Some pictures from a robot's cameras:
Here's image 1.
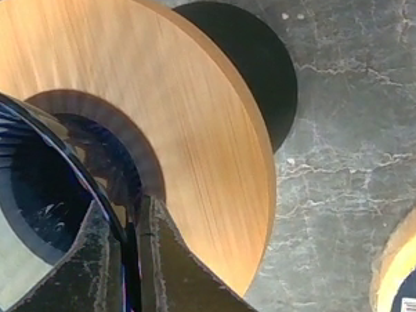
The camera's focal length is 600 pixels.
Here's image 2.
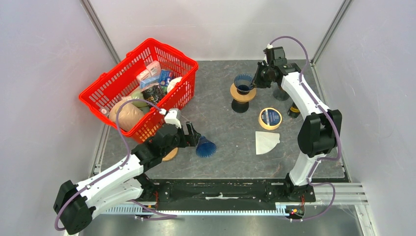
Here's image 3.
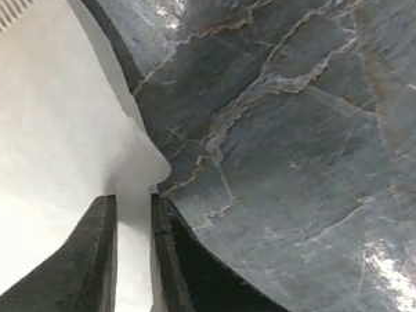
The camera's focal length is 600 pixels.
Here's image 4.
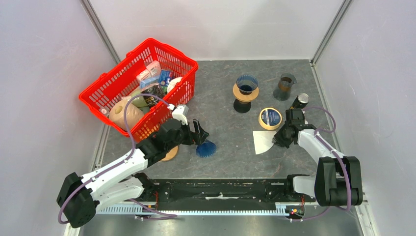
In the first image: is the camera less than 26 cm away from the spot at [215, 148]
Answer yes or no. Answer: yes
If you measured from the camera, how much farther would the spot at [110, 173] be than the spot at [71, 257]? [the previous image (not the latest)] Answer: The spot at [110, 173] sits 4.9 cm further back.
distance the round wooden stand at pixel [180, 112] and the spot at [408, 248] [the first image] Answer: roughly 14.4 cm
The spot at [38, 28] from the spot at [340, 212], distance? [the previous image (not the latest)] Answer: About 8.4 cm.
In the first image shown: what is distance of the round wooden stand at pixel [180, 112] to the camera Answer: The camera is 16.5 cm from the round wooden stand at pixel [180, 112].
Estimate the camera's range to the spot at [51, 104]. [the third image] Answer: The spot at [51, 104] sits about 14.2 cm away.
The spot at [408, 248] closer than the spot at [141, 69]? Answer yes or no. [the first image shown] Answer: no
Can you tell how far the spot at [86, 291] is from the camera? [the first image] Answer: Depth: 8.7 cm.
